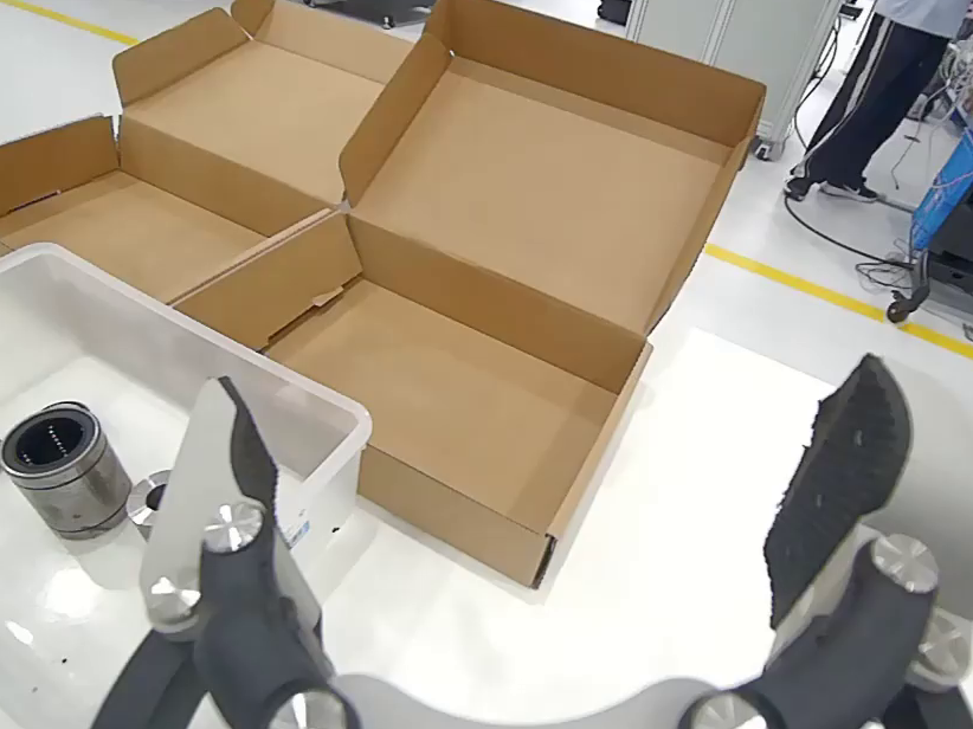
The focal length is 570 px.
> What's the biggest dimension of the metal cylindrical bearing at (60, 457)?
3.2 inches.
